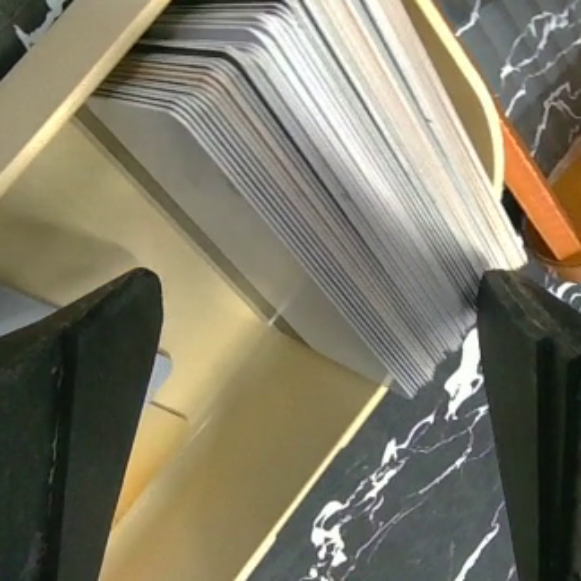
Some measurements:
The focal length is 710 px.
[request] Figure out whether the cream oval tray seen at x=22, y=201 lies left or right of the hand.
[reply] left
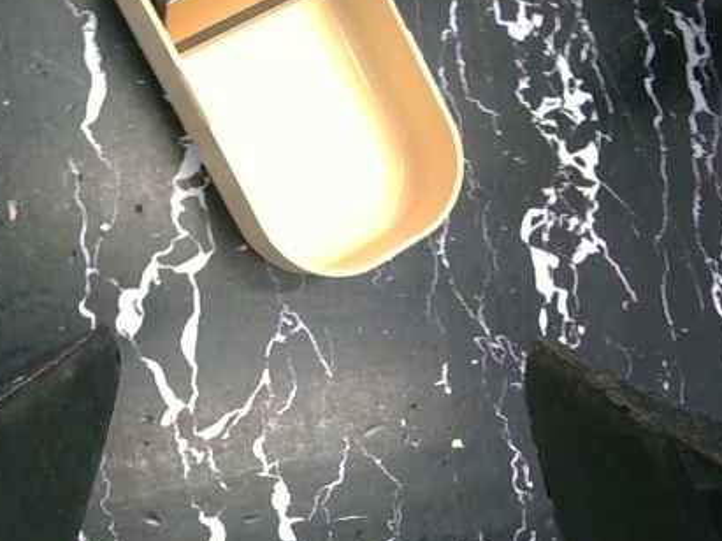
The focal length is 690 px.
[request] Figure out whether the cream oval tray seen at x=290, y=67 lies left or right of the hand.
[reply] left
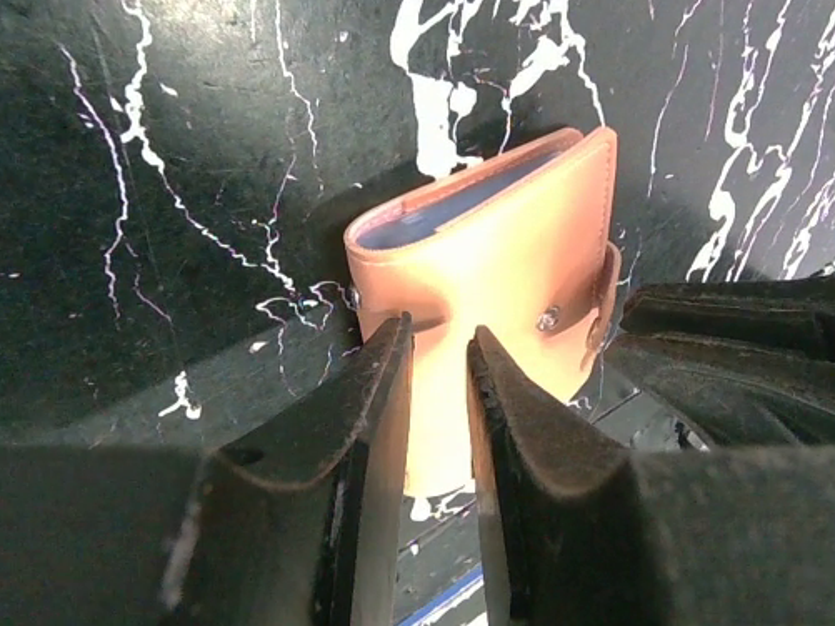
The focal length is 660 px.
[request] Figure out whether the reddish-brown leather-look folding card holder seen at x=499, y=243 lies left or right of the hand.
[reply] right
